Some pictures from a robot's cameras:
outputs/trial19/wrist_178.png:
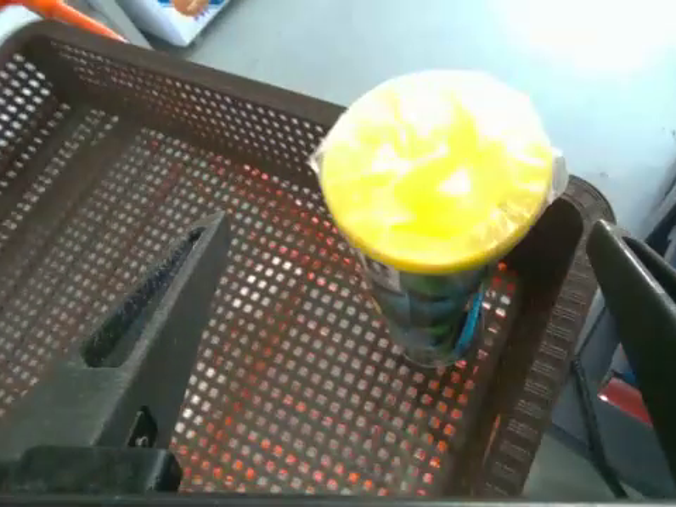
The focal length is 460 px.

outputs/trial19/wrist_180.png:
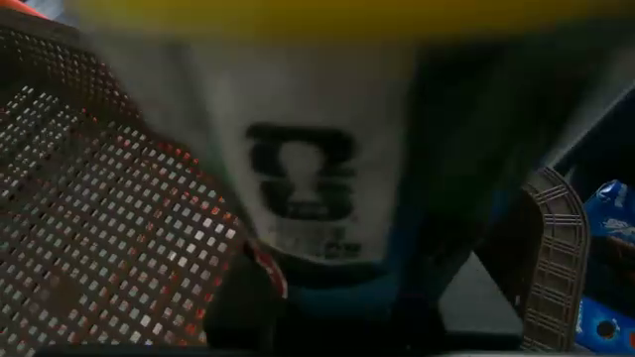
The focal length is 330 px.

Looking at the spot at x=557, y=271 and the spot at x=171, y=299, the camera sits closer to the spot at x=557, y=271.
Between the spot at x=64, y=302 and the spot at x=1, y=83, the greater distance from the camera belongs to the spot at x=1, y=83.
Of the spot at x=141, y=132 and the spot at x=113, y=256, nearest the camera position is the spot at x=113, y=256.
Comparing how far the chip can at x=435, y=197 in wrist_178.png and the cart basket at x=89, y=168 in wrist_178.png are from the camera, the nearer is the chip can.
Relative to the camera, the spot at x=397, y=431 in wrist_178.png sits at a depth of 32.3 cm.
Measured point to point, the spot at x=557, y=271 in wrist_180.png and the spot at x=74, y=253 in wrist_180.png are 32.9 cm apart.
